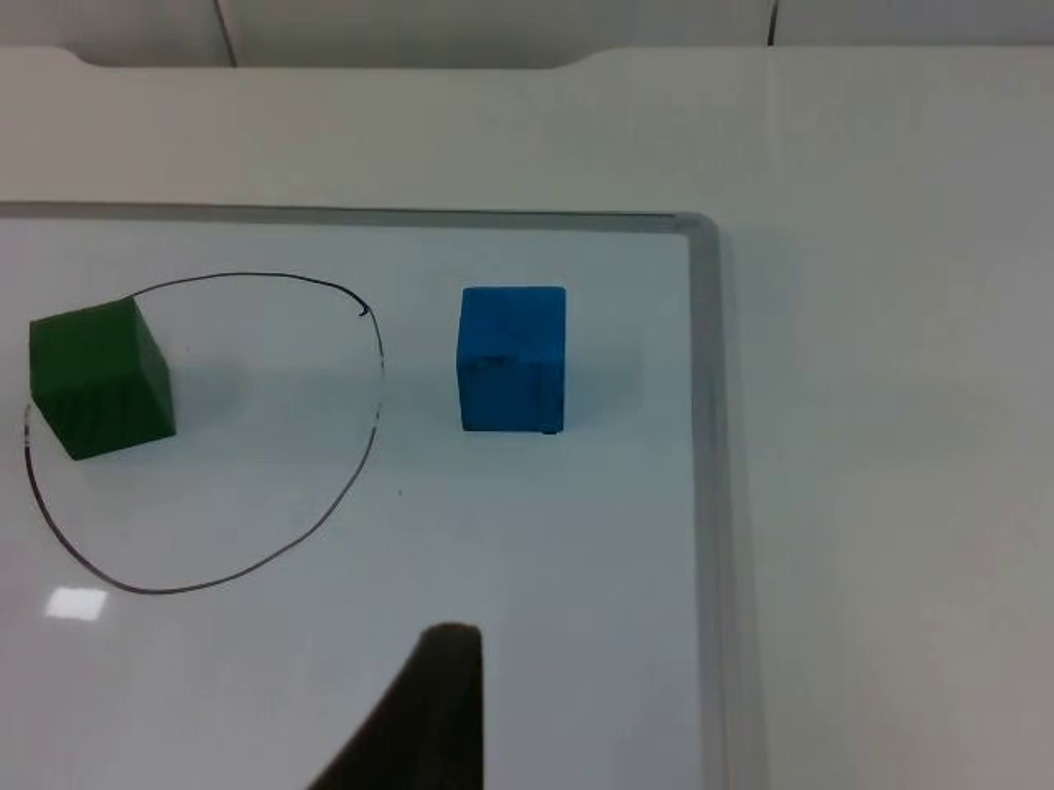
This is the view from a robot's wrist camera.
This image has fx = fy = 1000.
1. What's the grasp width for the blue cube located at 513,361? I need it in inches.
Close to 1.9 inches.
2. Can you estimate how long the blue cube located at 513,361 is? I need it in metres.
Approximately 0.069 metres.
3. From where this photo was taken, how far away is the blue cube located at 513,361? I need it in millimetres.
About 448 millimetres from the camera.
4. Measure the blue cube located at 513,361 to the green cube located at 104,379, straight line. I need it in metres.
~0.182 metres
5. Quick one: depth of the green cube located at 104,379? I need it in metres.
Maybe 0.451 metres.
